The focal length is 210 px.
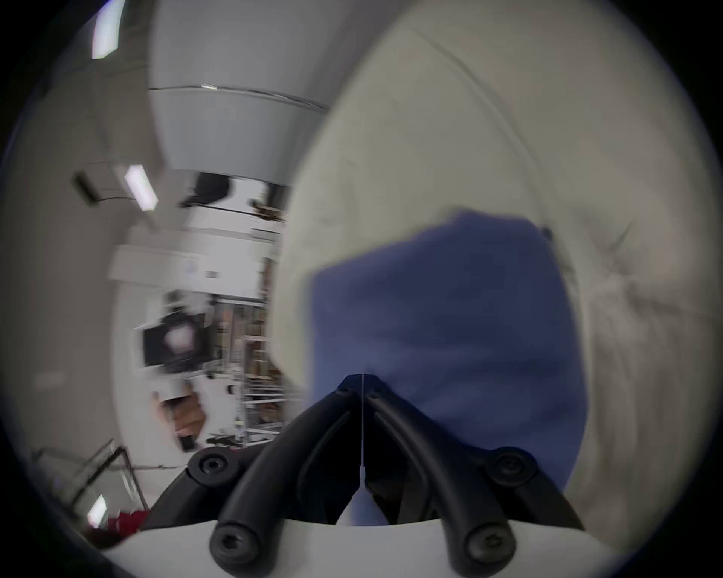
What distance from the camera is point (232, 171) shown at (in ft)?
5.349

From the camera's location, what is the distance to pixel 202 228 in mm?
4424

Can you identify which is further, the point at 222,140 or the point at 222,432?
the point at 222,432

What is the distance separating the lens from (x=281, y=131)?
126.5 cm

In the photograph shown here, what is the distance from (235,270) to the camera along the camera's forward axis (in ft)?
15.585

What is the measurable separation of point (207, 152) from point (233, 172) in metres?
0.358

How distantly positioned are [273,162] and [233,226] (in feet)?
13.347

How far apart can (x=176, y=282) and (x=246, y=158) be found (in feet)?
15.646

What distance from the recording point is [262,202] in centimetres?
411.4

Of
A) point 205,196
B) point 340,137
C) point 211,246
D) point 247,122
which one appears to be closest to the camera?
point 340,137

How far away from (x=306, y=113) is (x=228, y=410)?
3969 mm

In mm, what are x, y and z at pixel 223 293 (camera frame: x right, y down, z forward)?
(-3430, 95, 4621)

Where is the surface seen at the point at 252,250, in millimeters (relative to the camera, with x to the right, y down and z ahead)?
(-2754, -980, 4930)

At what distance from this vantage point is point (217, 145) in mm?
1266

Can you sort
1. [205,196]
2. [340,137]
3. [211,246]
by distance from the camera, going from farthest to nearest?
[211,246], [205,196], [340,137]

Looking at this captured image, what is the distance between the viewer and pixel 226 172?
1.617 m

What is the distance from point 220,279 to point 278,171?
4065 mm

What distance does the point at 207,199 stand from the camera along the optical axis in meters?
2.638

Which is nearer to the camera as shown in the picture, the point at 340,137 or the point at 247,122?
the point at 340,137

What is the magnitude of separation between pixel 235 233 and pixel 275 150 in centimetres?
410.2

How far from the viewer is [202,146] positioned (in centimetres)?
122.2

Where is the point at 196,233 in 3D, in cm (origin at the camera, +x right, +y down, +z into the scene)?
(-430.8, -146.0, 438.7)

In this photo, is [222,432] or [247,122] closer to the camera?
[247,122]
